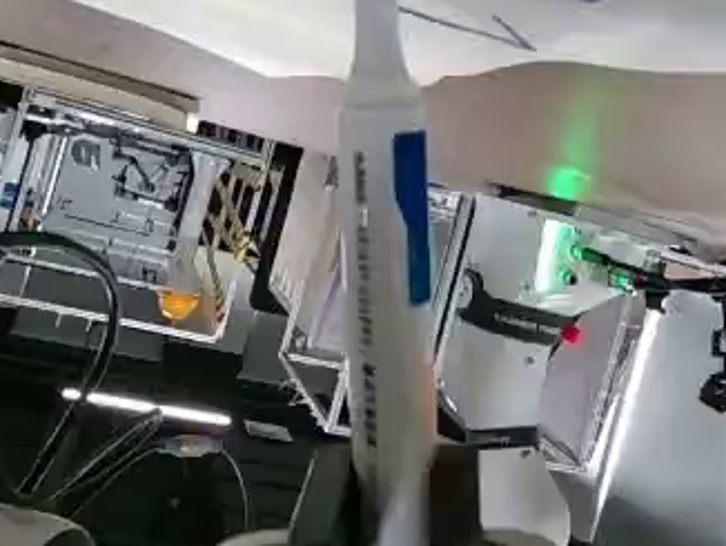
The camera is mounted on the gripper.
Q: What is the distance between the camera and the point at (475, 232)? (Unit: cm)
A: 90.9 cm
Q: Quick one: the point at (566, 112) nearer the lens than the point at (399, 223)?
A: No
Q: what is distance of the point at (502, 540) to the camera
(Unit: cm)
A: 11.8 cm
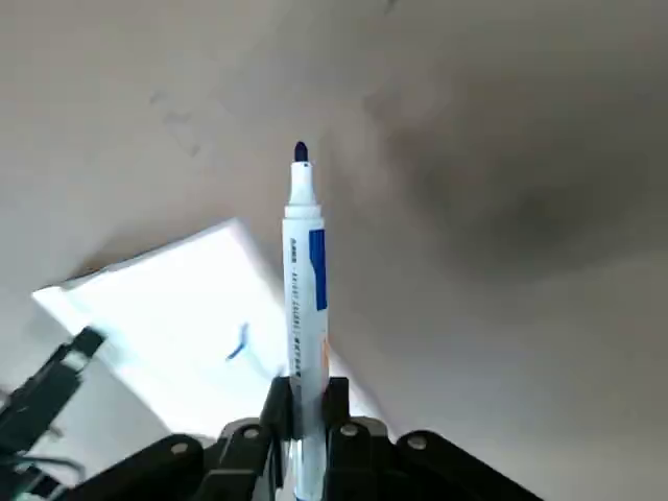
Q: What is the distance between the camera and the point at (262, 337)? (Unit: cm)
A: 26.3 cm
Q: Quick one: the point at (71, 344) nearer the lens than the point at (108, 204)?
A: No
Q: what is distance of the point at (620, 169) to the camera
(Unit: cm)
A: 13.2 cm
